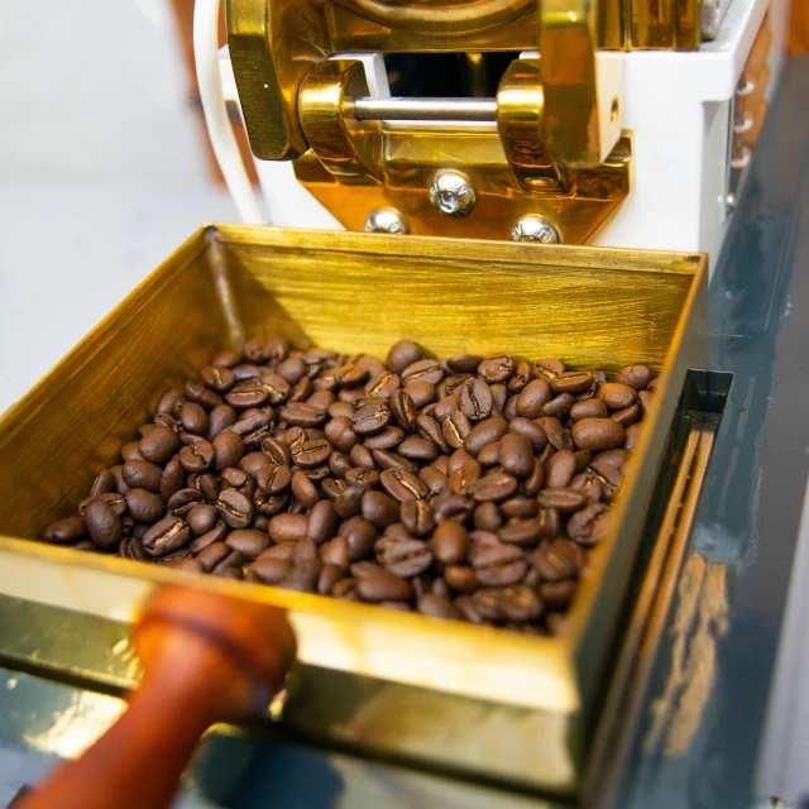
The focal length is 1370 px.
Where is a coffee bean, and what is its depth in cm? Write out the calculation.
Position in the image: (531, 529)
Edge pixels: (499, 539), (559, 520)
Size in the image = √((559 - 499)² + (539 - 520)²) = 63 px
Actual size ≈ 1.1 cm
Distance = focal length · actual size / size in the image = 1370 · 1.1 / 63 = 23.9 cm
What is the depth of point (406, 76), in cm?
32.3
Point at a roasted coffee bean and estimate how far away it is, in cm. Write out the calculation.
Position in the image: (508, 603)
Edge pixels: (473, 602), (541, 604)
Size in the image = √((541 - 473)² + (604 - 602)²) = 68 px
Actual size ≈ 1.1 cm
Distance = focal length · actual size / size in the image = 1370 · 1.1 / 68 = 22.2 cm
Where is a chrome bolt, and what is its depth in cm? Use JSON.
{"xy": [534, 230], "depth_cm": 29.3}
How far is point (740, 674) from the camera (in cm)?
22.3
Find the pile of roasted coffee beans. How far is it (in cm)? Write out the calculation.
Position in the image: (377, 479)
Edge pixels: (48, 530), (620, 474)
Size in the image = √((620 - 48)² + (530 - 474)²) = 575 px
Actual size ≈ 11.1 cm
Distance = focal length · actual size / size in the image = 1370 · 11.1 / 575 = 26.4 cm
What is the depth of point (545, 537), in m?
0.238
